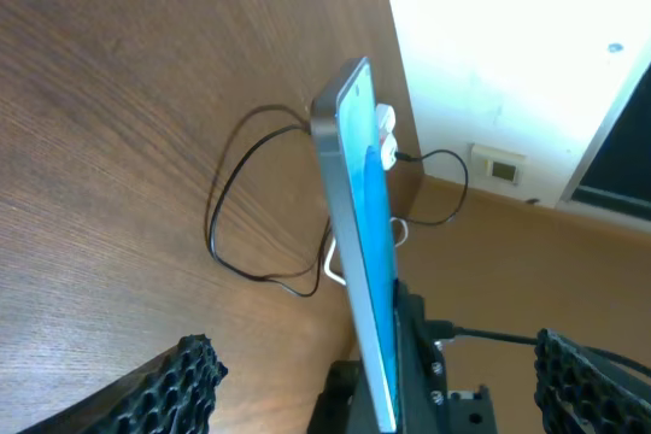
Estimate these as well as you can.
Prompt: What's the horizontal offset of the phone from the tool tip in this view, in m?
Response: left: 0.008 meters

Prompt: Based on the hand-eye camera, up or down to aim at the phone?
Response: up

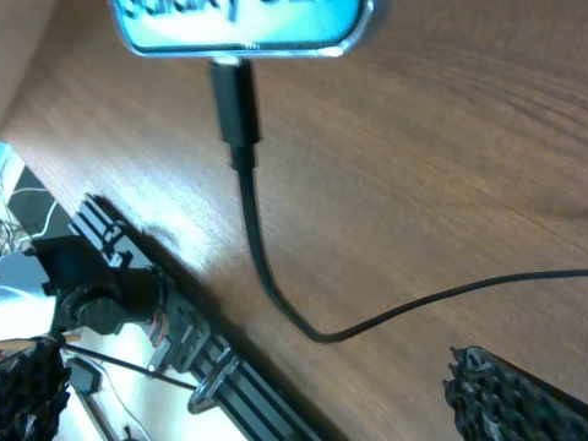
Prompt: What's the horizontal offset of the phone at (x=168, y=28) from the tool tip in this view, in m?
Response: left: 0.019 meters

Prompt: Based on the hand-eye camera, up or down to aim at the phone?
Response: up

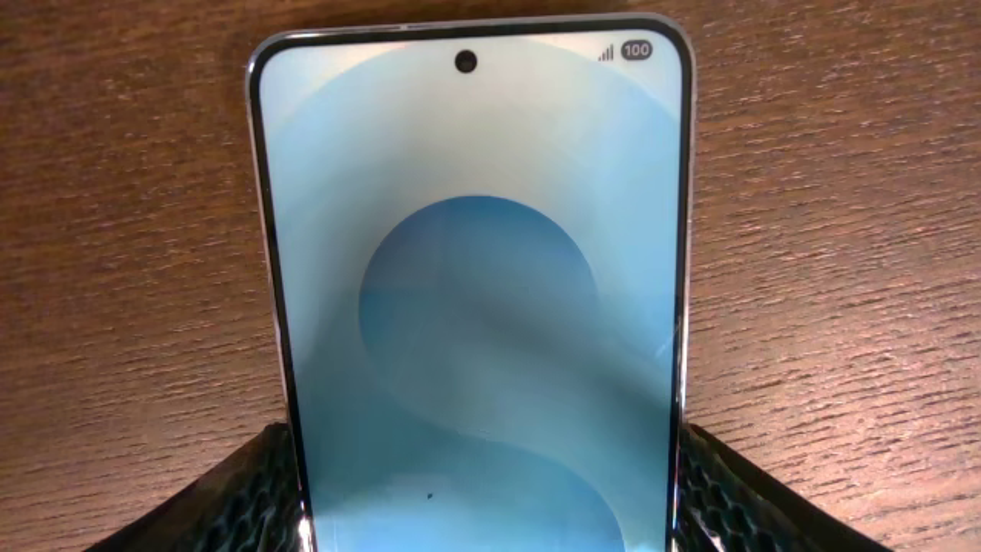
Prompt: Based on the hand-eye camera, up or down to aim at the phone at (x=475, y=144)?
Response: up

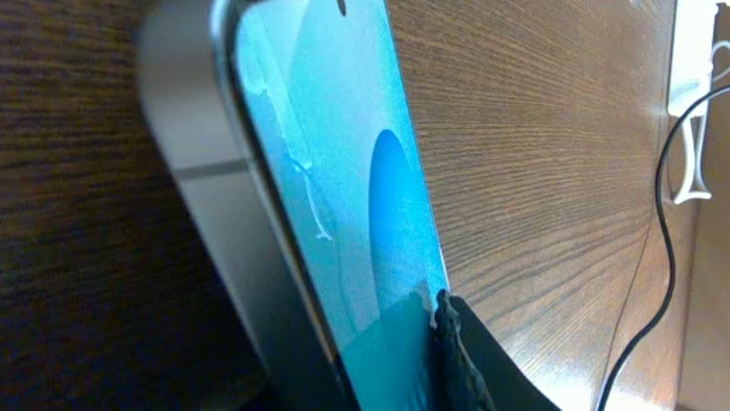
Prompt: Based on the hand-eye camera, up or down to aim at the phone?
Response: up

